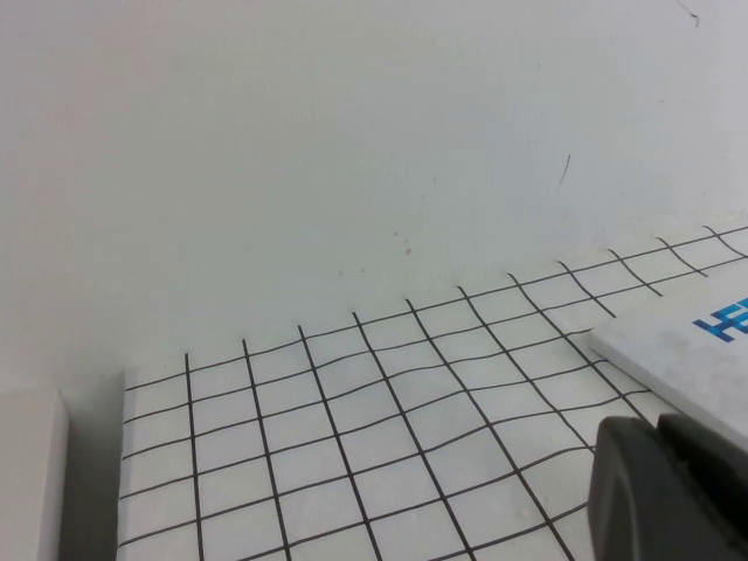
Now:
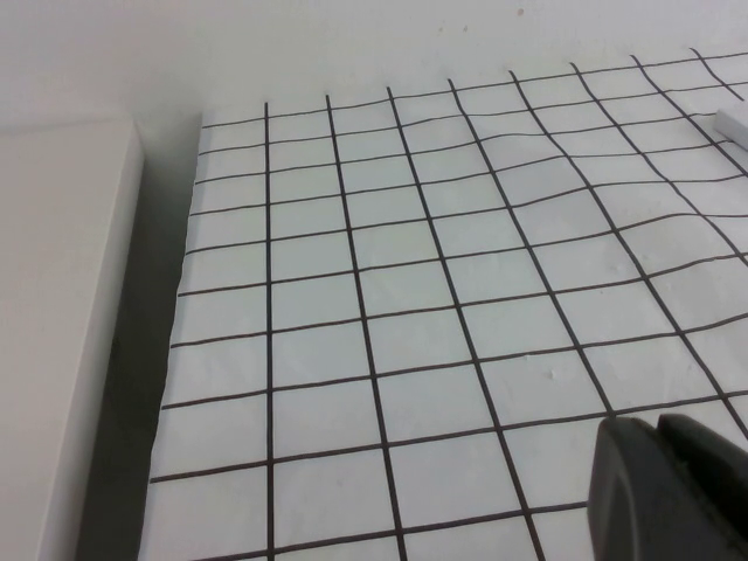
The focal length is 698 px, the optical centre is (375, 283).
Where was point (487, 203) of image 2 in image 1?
[402, 451]
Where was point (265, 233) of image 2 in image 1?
[195, 511]
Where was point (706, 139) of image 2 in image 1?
[583, 360]
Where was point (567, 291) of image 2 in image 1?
[483, 546]
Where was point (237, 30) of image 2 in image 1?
[154, 299]
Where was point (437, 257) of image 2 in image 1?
[362, 520]
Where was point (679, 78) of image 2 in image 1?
[553, 295]
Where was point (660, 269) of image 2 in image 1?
[561, 511]
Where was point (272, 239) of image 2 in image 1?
[202, 517]
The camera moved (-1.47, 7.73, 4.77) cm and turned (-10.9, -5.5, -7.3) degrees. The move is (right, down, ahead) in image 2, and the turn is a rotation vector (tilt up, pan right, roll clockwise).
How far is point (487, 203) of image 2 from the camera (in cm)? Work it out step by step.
Same point in image 1: (402, 451)
Lens distortion: small
With the camera's turn undone = (402, 451) rotated by (10.9, 5.5, 7.3) degrees = (455, 322)
Parallax in y = 322 - 203 = 119 px
Pixels from centre = 322 - 283 = 39 px
Depth = (focal length * move down - pixels from centre * move ahead) / parallax = (698 * 7.73 - 39 * 4.77) / 119 = (5395.54 - 186.03) / 119 = 5209.51 / 119 = 43.8 cm
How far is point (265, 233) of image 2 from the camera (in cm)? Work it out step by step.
Same point in image 1: (195, 511)
Lens distortion: small
With the camera's turn undone = (195, 511) rotated by (10.9, 5.5, 7.3) degrees = (253, 349)
Parallax in y = 349 - 233 = 116 px
Pixels from centre = 349 - 283 = 66 px
Depth = (focal length * move down - pixels from centre * move ahead) / parallax = (698 * 7.73 - 66 * 4.77) / 116 = (5395.54 - 314.82) / 116 = 5080.72 / 116 = 43.8 cm
